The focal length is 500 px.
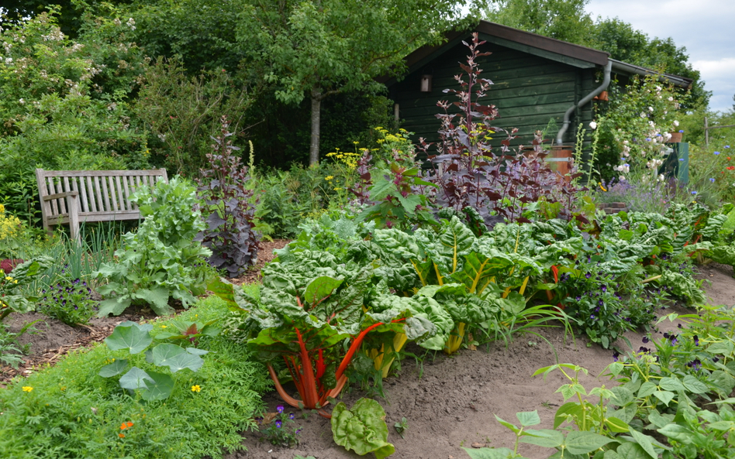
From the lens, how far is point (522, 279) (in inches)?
115

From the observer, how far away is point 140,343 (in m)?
1.93

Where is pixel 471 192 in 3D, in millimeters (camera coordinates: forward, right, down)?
(3795, 788, -281)

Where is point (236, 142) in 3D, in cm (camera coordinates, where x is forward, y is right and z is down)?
(1087, -285, -190)

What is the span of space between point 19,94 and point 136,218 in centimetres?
381

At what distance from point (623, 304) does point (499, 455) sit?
2063 millimetres

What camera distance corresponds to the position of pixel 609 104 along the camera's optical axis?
427 inches

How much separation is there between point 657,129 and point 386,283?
9.47 meters

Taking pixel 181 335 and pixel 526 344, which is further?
pixel 526 344

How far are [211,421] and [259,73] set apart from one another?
33.2ft

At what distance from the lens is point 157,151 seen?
344 inches

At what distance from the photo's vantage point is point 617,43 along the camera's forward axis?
30.2 m

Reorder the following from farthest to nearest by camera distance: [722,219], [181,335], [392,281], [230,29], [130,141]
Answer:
[230,29], [130,141], [722,219], [392,281], [181,335]

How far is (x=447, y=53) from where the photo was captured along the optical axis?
39.8 ft

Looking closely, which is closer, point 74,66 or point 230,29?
point 74,66

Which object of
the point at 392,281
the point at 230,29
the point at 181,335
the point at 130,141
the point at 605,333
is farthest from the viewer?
the point at 230,29

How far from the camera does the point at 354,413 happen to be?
203 cm

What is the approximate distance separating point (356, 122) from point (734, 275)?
916cm

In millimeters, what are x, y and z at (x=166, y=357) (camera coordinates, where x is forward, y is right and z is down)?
(1861, -746, 474)

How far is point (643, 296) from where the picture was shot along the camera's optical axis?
3695 millimetres

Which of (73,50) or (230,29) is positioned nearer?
(73,50)

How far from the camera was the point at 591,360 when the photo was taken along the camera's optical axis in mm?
2836

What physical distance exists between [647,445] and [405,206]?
2034mm
